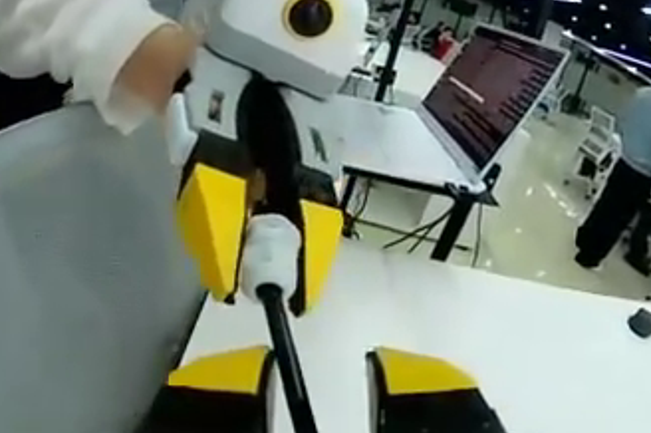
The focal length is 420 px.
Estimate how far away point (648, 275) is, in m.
2.59
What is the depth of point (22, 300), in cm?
22.0
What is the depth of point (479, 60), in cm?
74.2
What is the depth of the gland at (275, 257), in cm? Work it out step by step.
Real size ≈ 1.7 cm
Endpoints: (246, 255), (296, 260)
Size in pixels = √((296 − 246)² + (260 − 255)²) = 50 px
Depth = focal length × real size / size in pixels = 420 × 1.7 / 50 = 14.3 cm
